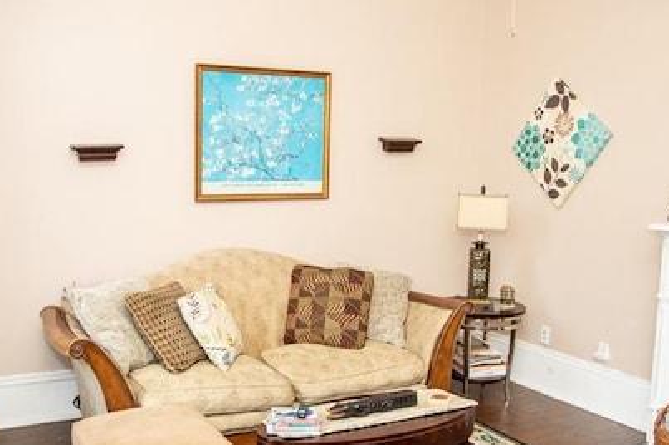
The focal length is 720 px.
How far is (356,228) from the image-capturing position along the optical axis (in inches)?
198

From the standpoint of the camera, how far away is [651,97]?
426cm

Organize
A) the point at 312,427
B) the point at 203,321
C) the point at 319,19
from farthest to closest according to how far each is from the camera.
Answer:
the point at 319,19, the point at 203,321, the point at 312,427

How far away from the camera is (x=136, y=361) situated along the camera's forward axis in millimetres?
3569

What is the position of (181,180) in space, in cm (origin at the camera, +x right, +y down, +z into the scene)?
(-93, -26, 438)

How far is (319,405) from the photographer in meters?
3.33

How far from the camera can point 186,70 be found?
4359mm

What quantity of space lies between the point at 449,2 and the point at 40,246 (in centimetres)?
325

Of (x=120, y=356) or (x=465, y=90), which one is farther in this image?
(x=465, y=90)

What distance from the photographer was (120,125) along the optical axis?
13.8 feet

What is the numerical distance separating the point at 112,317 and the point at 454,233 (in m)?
2.74

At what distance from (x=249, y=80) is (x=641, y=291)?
268 centimetres

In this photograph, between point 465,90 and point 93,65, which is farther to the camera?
point 465,90

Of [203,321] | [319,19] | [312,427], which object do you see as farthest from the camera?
[319,19]

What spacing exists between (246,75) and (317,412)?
226 centimetres

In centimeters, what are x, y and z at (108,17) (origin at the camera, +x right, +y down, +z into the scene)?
(-129, -117, 412)

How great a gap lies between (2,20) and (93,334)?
1.78 m

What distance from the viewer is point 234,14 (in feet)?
14.7

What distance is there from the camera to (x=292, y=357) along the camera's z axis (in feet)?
12.8

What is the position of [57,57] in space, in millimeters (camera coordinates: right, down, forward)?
(-1548, -920, 4004)

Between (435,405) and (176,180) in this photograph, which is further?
(176,180)

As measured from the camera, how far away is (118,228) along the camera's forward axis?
421 centimetres

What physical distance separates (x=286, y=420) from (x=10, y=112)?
2303mm
